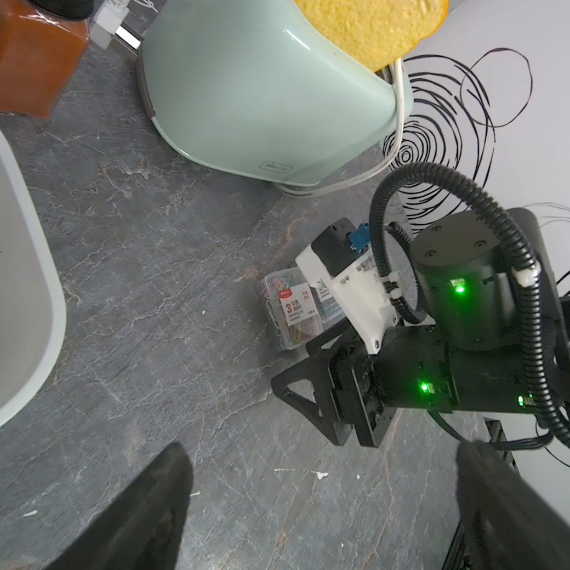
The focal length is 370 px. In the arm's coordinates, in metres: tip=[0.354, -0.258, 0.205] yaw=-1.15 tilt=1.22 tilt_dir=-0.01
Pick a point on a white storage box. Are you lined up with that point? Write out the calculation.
White storage box: at (29, 235)
Spot straight below the gripper: (64, 476)
Offset right in the picture ≈ -0.065 m
Offset up in the picture ≈ 0.092 m
Picture right, in the arm's axes = (cos(yaw), sin(yaw)) = (cos(-1.15), sin(-1.15)) = (0.408, -0.913)
Picture up, in the arm's axes = (-sin(yaw), cos(yaw)) = (0.913, 0.408)
Move = offset right * picture right + offset up * picture up = -0.065 * (0.408, -0.913) + 0.092 * (0.913, 0.408) = (0.057, 0.097) m
Goal = tip + move = (0.354, -0.258) + (0.057, 0.097) = (0.411, -0.161) m
Distance to move = sqrt(0.057^2 + 0.097^2) = 0.113 m
Lined up (within 0.02 m)? 0.113 >= 0.02, so no
